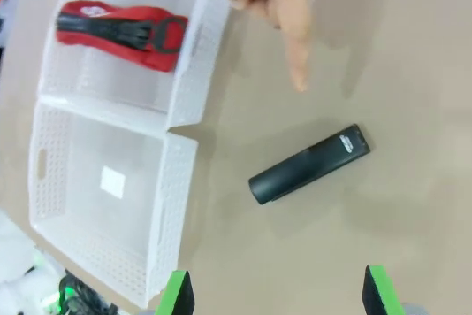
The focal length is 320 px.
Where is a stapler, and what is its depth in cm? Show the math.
Pixel: (308, 165)
Endpoints: (252, 194), (364, 137)
Span in pixels = √((364 − 252)² + (194 − 137)²) = 126 px
Real span ≈ 11.6 cm
Distance from the camera = focal length × real span / span in pixels = 320 × 11.6 / 126 = 29.5 cm
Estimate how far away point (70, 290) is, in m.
0.725
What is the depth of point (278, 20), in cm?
20.5
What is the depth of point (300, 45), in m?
0.212
